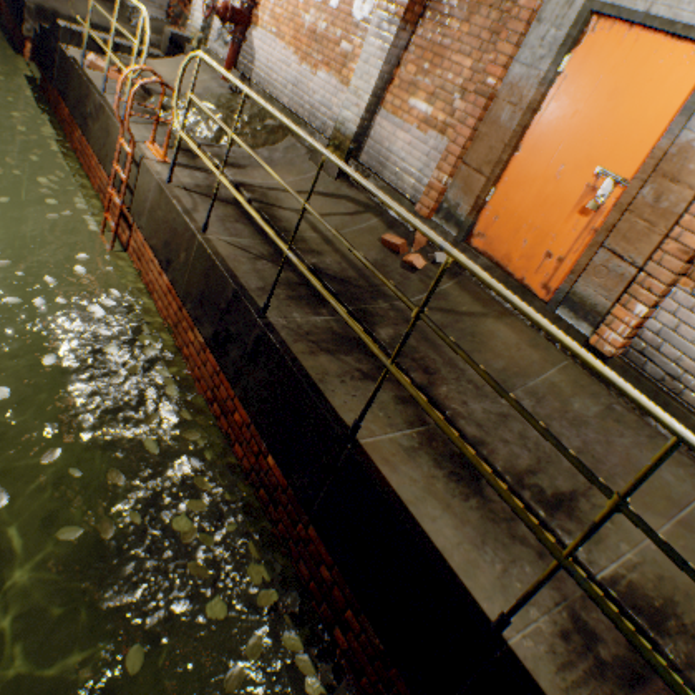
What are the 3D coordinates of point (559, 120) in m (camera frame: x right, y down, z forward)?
(1.78, -1.93, 4.42)

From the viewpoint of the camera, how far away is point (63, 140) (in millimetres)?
8119

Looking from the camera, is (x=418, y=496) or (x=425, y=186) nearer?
(x=418, y=496)

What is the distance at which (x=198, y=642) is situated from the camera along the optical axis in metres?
5.10

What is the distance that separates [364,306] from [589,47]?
2768mm

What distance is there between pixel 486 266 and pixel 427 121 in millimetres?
1788

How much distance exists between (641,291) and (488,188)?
5.43 ft

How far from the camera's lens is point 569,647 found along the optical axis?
2.73 m

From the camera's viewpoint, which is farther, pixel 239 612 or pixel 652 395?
pixel 239 612

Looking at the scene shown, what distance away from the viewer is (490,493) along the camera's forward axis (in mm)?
3422

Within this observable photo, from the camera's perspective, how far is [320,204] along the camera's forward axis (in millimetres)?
5937

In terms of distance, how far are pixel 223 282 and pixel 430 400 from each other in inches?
75.5

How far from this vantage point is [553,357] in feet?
14.6

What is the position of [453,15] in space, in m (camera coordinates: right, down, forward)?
(1.07, -3.39, 5.20)

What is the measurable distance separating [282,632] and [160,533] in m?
2.30

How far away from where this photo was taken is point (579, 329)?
4.42m

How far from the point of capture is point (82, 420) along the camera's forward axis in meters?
7.86

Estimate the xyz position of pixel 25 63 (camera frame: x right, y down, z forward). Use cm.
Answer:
(-678, -599, 1046)

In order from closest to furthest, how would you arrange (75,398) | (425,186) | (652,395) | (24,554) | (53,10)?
1. (652,395)
2. (425,186)
3. (24,554)
4. (75,398)
5. (53,10)

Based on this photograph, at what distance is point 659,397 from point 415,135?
11.5ft

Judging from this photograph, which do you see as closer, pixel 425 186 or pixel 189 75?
pixel 425 186

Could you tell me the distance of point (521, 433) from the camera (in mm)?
3856

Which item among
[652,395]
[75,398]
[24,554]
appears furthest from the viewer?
[75,398]
